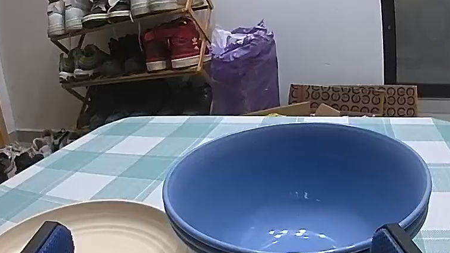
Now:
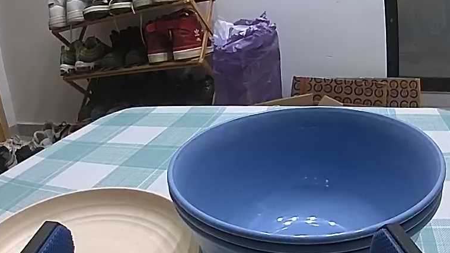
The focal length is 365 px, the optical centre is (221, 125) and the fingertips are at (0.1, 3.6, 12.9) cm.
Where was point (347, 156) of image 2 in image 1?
[339, 171]
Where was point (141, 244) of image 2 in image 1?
out of view
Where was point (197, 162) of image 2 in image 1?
[192, 176]
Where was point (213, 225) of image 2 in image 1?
[206, 242]
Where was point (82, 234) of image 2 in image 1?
[81, 244]
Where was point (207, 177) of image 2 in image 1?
[201, 192]
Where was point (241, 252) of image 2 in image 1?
out of view
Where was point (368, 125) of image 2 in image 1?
[358, 140]
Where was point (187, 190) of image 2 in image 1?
[181, 207]
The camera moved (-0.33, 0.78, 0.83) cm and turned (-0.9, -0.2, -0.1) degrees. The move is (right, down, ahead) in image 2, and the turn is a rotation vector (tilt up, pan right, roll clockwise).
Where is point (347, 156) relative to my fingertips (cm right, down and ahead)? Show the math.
In image 1: (339, 171)
Lens distortion: small
Corrected for the turn = (339, 171) rotated by (0.9, 0.2, 0.1) degrees = (340, 165)
Parallax in y = 165 - 156 = 9 px, too small to triangulate
Depth by eye ≈ 27.5 cm
Right of the camera ≈ 9.9 cm
Down from the camera ≈ 2.5 cm
From the fingertips = (right, down, depth) - fingertips = (9.9, 2.5, 27.5) - (0.1, 3.6, 12.9) = (9.8, -1.1, 14.6) cm
Is that point where the fingertips would close? no
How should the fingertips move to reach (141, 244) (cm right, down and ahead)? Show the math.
In image 1: out of view, so can't triangulate
Depth by eye ≈ 27.4 cm
Right of the camera ≈ -6.3 cm
Down from the camera ≈ 9.5 cm
From the fingertips = (right, down, depth) - fingertips = (-6.3, 9.5, 27.4) - (0.1, 3.6, 12.9) = (-6.4, 5.9, 14.5) cm
Is that point where the fingertips would close? no
